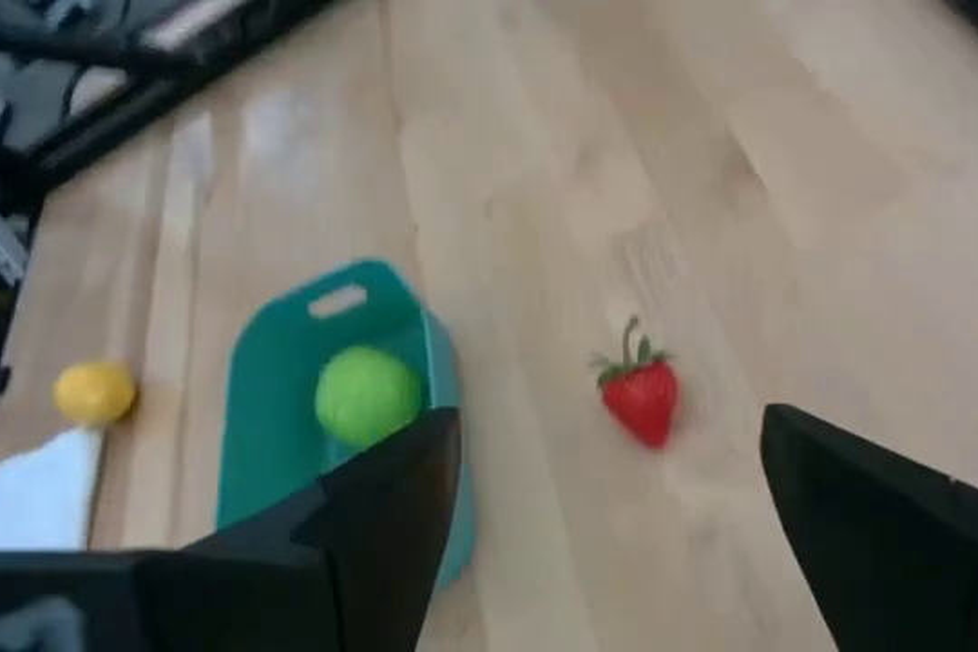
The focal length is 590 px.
If someone who confuses left with right were asked to point at the object on the left here, which would they point at, the lemon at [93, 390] or the small red strawberry at [636, 381]? -> the small red strawberry
From the camera's view, which side of the lemon, left or right, is nearer to the gripper? -> right
Which image half, left or right, should the arm drop a lid in so it is on the other side from the small red strawberry at [636, 381]? -> left
